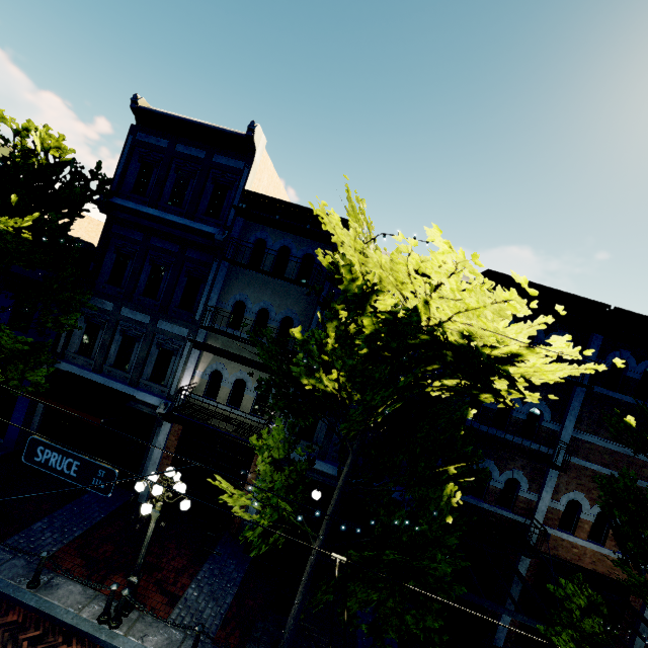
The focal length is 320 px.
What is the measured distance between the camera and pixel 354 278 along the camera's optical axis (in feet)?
18.3

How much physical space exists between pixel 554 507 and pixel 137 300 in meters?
17.0

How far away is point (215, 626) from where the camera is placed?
841cm

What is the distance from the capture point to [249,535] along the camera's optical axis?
6.06m

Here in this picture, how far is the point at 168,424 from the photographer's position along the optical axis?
12.0 m

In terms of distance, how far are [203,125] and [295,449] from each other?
39.6 ft

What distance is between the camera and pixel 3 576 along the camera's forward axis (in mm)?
7918

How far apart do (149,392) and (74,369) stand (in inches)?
121

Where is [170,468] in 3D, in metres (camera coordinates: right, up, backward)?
(-3.83, -3.60, -8.09)

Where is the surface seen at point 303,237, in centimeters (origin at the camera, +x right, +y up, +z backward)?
(-78, 327, -1223)

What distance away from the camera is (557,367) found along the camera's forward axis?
189 inches

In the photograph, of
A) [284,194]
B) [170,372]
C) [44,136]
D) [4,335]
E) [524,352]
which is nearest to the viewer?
[524,352]

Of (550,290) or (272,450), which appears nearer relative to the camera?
(272,450)

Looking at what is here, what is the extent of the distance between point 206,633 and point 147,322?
9.79 meters

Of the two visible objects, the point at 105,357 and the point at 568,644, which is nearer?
the point at 568,644

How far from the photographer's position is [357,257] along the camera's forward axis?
5219 millimetres

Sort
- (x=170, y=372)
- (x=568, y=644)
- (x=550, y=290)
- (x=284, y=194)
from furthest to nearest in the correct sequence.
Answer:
(x=284, y=194), (x=170, y=372), (x=550, y=290), (x=568, y=644)

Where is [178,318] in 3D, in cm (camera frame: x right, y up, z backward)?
(-575, 22, -1283)

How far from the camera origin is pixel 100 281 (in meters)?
13.2

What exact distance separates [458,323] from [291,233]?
9183 mm

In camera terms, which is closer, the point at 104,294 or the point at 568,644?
the point at 568,644

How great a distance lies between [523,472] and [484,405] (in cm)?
257

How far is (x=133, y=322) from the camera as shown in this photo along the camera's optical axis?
12.5 meters
